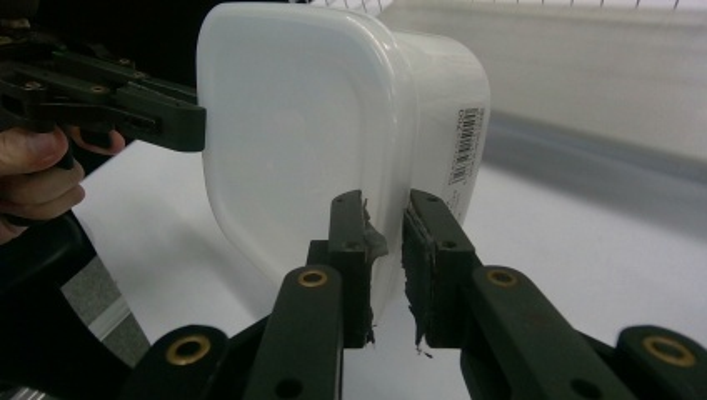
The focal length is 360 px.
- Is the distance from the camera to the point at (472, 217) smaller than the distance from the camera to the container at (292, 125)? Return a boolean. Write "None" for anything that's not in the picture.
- false
